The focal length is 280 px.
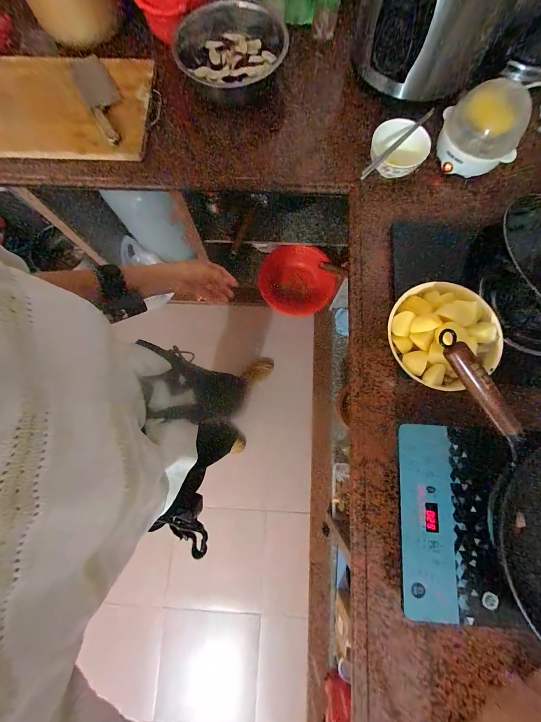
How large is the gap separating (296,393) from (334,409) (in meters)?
0.20

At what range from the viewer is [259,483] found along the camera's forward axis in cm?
126.8

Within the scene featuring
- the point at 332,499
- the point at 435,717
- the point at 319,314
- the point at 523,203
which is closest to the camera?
the point at 435,717

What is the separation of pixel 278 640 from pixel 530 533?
101.1 cm

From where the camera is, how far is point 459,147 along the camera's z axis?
578mm

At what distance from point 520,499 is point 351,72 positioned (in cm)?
92.4

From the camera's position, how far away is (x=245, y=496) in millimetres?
1243

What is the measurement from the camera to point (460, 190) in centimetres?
63.7

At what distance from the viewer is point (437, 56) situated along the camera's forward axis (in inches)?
24.85

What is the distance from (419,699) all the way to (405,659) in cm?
5.0

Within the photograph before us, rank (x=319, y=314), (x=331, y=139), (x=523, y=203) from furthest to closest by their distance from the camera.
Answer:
(x=319, y=314), (x=331, y=139), (x=523, y=203)

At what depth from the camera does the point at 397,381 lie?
1.805 ft

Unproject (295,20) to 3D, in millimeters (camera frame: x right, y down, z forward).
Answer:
(63, -853, 713)

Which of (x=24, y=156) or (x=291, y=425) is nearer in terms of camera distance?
(x=24, y=156)

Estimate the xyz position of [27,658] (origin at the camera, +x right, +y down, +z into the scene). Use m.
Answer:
(-0.136, 0.166, 0.159)

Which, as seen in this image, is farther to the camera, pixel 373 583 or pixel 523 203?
pixel 523 203

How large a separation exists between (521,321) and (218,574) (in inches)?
51.71

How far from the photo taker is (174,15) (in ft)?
2.10

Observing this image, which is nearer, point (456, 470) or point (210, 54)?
point (456, 470)

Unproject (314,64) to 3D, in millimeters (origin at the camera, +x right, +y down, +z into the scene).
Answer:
(110, -737, 707)

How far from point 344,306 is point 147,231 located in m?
0.87

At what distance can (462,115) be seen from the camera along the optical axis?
551 millimetres

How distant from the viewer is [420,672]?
0.46 meters
